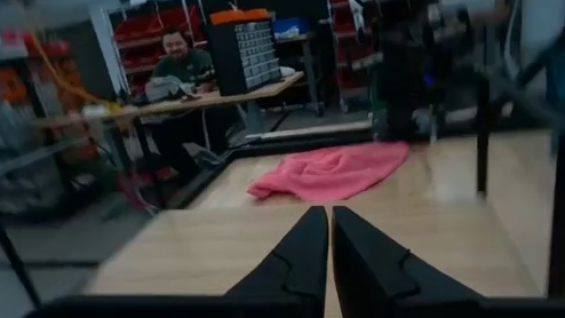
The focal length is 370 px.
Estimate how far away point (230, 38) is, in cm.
214.2
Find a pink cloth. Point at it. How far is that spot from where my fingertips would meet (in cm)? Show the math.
Where the fingertips would meet: at (335, 227), depth ≈ 11.0 cm
Pink cloth: at (327, 174), depth ≈ 60.7 cm
Ahead = object depth − fingertip depth = 60.7 − 11.0 = 49.7 cm
Right of the fingertips ≈ 3.3 cm
Down from the fingertips ≈ 0.0 cm
Total distance = √(ahead² + right² + down²) = √(49.7² + 3.3² + 0.0²) = 49.8 cm
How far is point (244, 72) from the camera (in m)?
2.211
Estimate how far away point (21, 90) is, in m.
2.851
